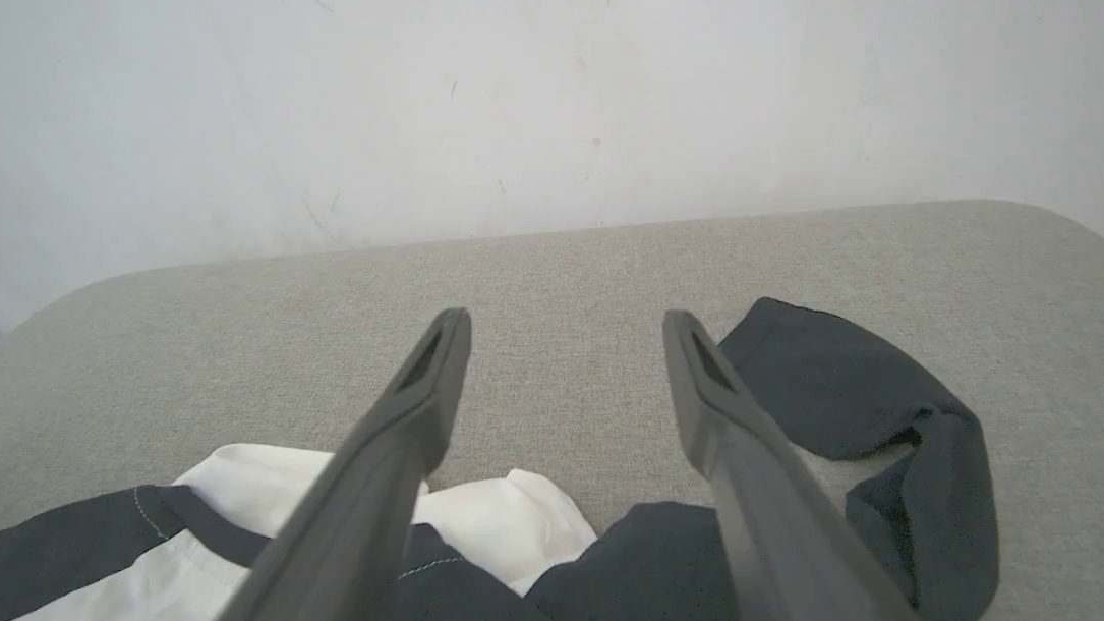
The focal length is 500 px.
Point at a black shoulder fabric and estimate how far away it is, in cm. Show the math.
Pixel: (850, 396)
Opposite edges: (788, 304), (997, 582)
Size in the image = √((997 - 788)² + (582 - 304)²) = 348 px
Actual size ≈ 17.5 cm
Depth = focal length · actual size / size in the image = 500 · 17.5 / 348 = 25.1 cm
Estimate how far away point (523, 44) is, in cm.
52.9
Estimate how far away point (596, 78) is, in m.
0.547
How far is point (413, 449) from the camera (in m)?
0.080
